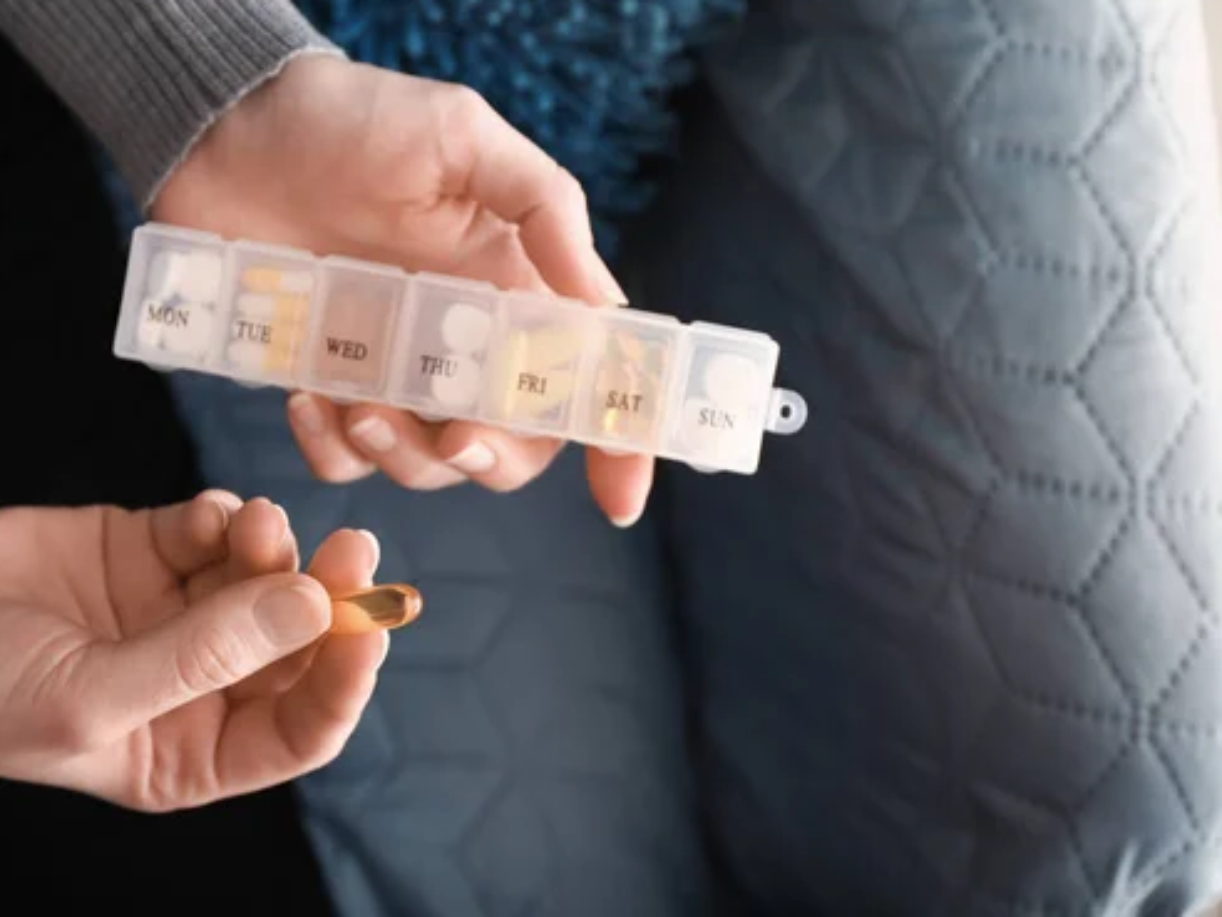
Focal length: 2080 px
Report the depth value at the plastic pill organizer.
44.4 centimetres.

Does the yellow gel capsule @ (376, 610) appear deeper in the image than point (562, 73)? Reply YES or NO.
NO.

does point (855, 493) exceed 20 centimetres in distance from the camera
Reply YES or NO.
YES.

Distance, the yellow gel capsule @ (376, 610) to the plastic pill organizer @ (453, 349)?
6.2 centimetres.

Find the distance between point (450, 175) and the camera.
46.3 centimetres.

